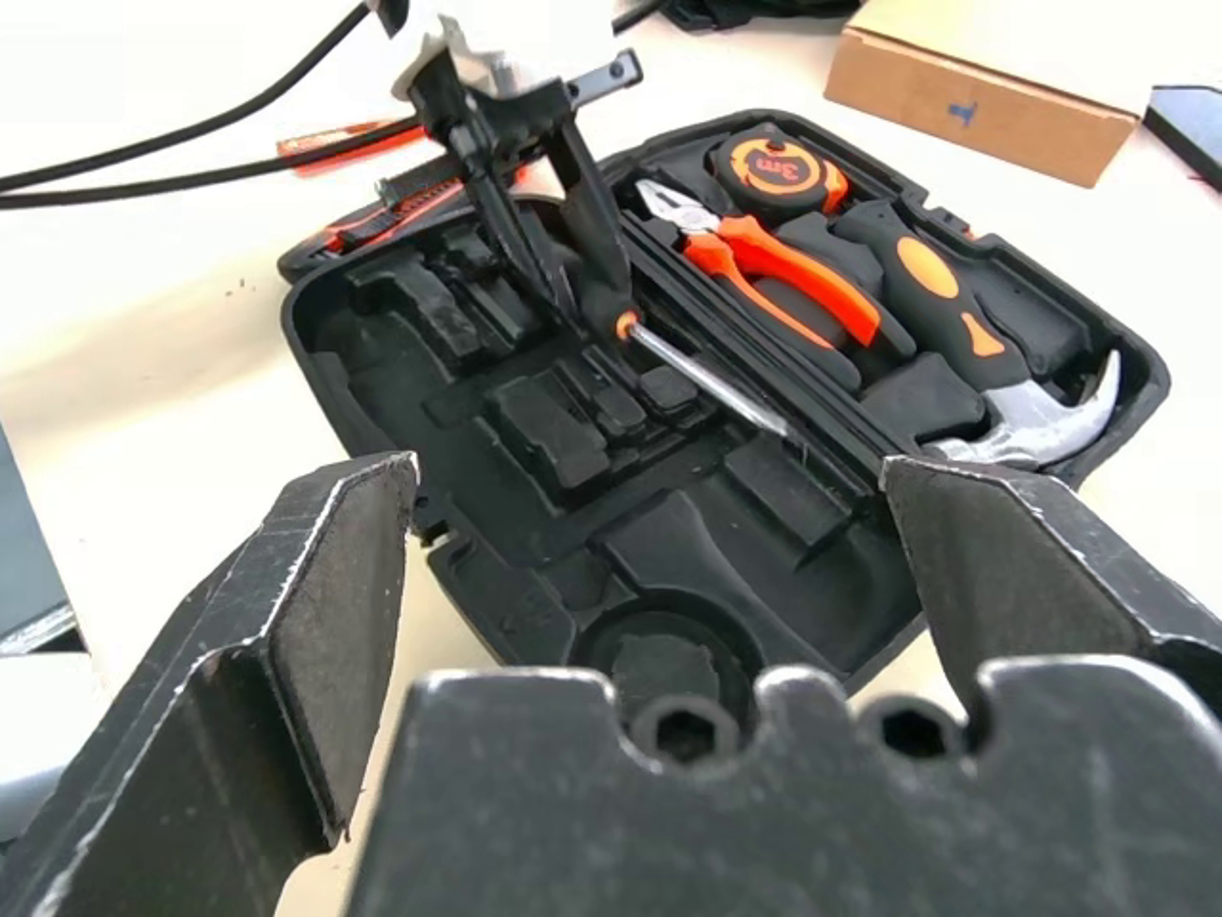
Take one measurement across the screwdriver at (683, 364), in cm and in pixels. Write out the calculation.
Physical size ≈ 7.9 cm
Edges: (619, 320), (792, 440)
Size in the image = √((792 − 619)² + (440 − 320)²) = 211 px
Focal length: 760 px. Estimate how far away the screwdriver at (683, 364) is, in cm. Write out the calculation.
Depth = focal length × physical size / size in the image = 760 × 7.9 / 211 = 28.5 cm
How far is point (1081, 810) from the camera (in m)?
0.043
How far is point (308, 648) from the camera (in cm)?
6.4
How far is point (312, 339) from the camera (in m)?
0.297
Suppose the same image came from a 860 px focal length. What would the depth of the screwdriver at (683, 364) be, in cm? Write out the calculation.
Depth = focal length × physical size / size in the image = 860 × 7.9 / 211 = 32.2 cm
